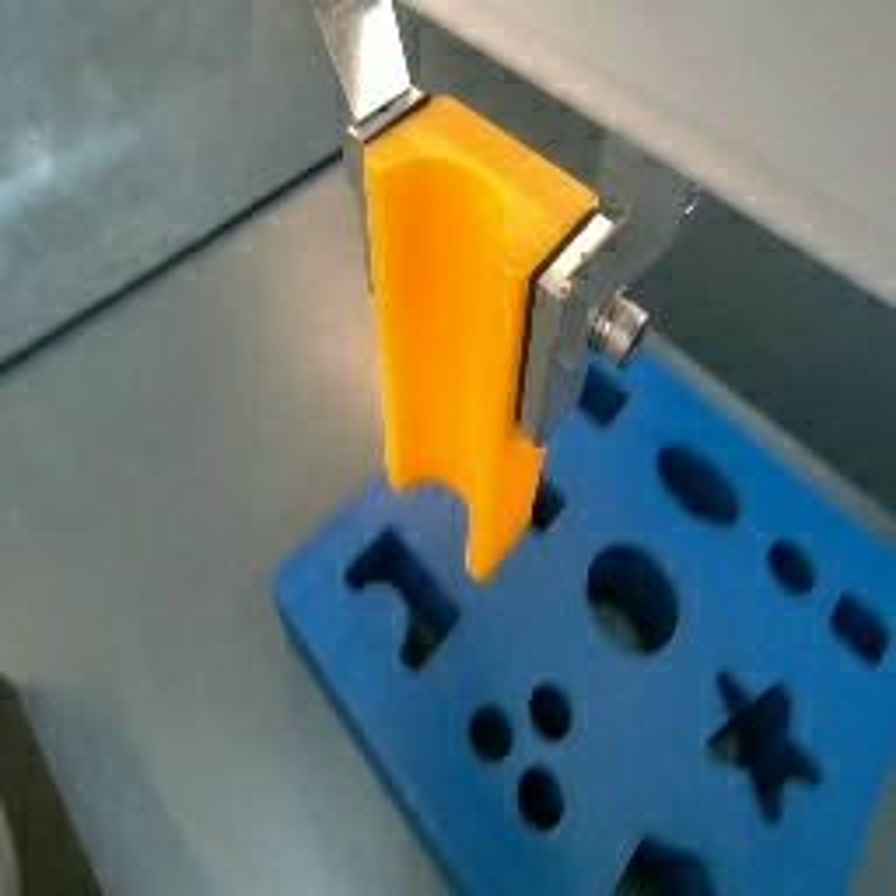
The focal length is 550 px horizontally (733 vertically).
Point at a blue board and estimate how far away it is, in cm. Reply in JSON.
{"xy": [680, 680], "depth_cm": 23.5}
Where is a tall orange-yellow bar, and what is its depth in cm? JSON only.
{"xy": [463, 215], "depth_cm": 12.7}
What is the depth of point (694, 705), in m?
0.231
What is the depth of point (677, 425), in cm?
30.3
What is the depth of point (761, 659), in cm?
24.1
